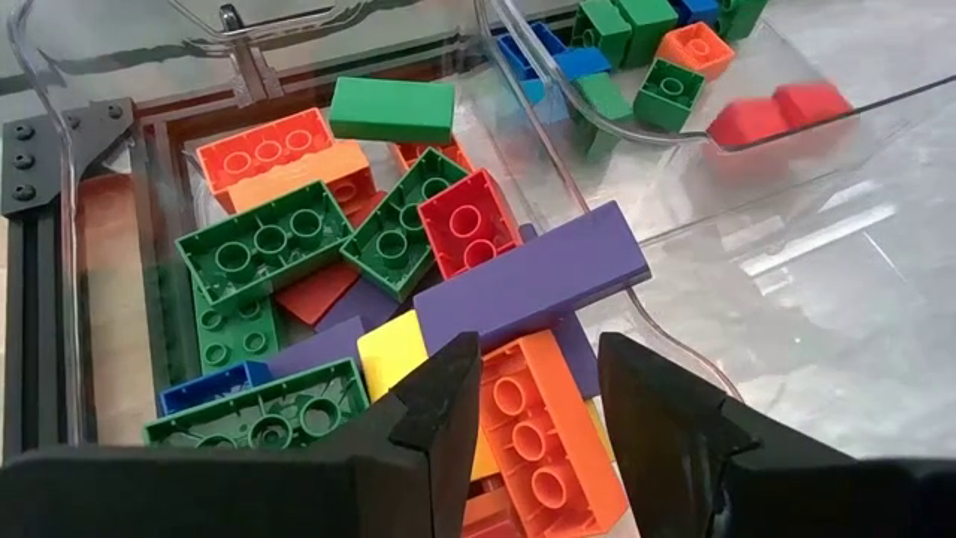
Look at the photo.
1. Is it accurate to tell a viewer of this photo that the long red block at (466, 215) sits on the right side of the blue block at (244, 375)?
yes
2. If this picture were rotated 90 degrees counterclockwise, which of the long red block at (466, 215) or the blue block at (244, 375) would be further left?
the long red block
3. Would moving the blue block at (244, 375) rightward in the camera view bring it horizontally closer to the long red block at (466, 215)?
yes
